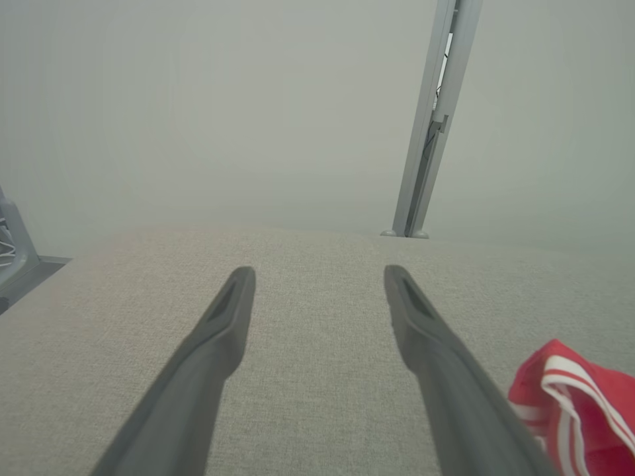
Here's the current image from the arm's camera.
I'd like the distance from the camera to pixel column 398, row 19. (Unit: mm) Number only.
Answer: 579
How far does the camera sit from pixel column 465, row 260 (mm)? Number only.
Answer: 416
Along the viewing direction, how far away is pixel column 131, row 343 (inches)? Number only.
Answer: 10.6
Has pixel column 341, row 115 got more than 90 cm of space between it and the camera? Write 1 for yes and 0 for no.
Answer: 0
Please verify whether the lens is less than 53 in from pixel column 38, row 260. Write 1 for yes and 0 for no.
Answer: 1
